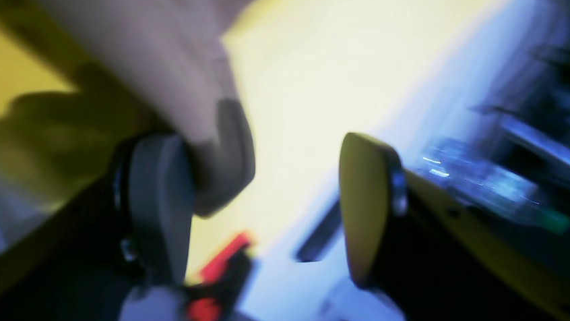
Let me know whether the surface at (457, 168) is farther from the camera than 28cm. Answer yes or no. -> yes
which is deeper the surface at (428, 75) or the surface at (314, 134) -> the surface at (428, 75)
If you measured straight from the surface at (370, 94) to the surface at (428, 75) with a ruler, what would you get? -> 10.8cm
The surface at (370, 94) and the surface at (275, 314): which one is nearer to the camera? -> the surface at (370, 94)
Depth reading at the surface at (435, 111)? -> 46.4cm
how far between the surface at (435, 111) and the surface at (457, 168) -> 11.3cm
